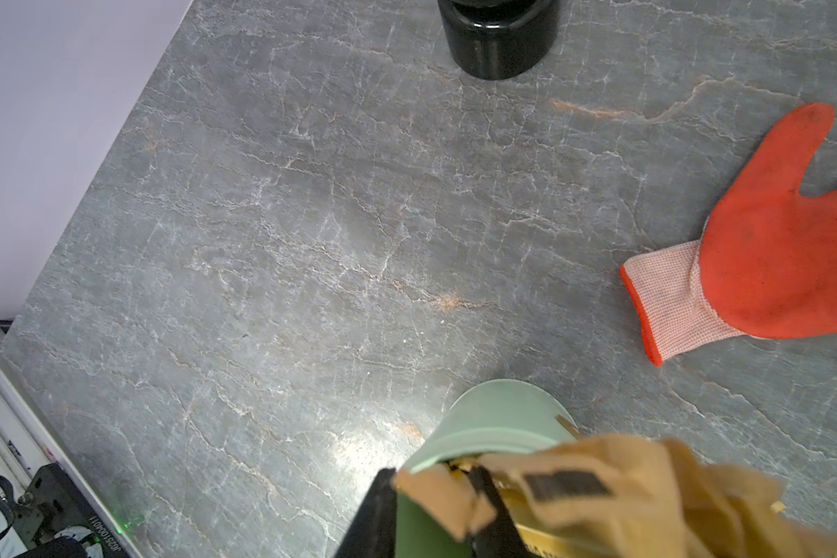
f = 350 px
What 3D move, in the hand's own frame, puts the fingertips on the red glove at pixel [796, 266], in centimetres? Approximately 22.6 centimeters to the right, 0.6 centimeters up and 13.8 centimeters forward.
